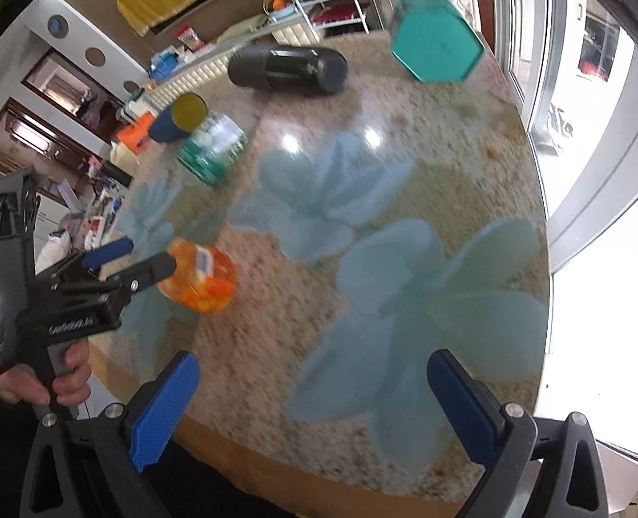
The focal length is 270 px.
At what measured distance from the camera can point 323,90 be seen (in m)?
0.276

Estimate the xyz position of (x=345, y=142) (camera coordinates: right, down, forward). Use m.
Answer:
(0.028, -0.123, 0.269)

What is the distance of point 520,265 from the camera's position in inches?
6.79

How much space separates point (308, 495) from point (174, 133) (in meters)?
0.516

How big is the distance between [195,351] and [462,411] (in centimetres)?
26.2

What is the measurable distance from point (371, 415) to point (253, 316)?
136mm

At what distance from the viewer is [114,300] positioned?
11.9 cm

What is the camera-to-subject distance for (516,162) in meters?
0.195

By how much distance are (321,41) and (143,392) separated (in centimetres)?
52.9

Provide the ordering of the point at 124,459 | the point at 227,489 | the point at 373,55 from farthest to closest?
the point at 373,55 > the point at 227,489 > the point at 124,459

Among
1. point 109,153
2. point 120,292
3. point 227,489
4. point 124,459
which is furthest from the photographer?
point 109,153

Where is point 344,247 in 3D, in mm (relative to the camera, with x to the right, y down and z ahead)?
(21, -10, 233)

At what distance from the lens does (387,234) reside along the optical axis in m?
0.222

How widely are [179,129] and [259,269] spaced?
0.965 feet

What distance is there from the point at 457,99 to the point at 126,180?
1.292 m

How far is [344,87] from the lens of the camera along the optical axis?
301mm

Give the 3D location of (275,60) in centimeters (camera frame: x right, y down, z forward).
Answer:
(-5.2, -24.8, 27.1)

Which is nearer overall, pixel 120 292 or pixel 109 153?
pixel 120 292

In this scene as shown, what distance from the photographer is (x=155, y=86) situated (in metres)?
1.786

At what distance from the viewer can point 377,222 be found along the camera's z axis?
0.749 feet

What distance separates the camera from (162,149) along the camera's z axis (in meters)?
0.437

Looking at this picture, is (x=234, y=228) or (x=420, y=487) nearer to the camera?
(x=420, y=487)

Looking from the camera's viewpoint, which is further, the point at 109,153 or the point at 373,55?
the point at 109,153
